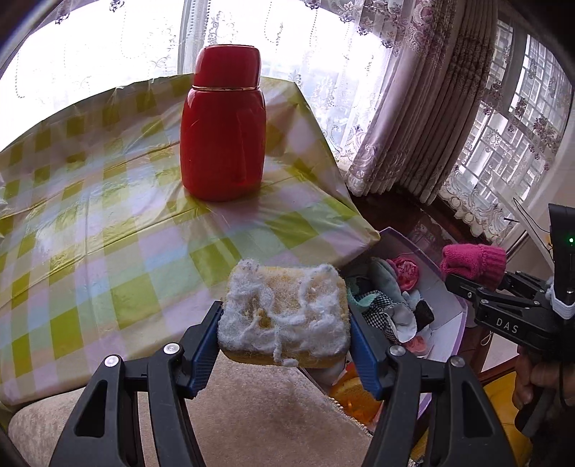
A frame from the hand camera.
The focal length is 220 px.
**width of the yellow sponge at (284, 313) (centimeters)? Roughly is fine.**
6cm.

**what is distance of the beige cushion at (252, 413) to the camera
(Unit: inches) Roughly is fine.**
5in.

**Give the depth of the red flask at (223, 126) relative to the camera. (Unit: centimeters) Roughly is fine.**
24cm.

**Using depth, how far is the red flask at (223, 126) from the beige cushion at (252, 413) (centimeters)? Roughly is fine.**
29cm.

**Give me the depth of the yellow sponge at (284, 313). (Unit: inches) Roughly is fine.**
4in.

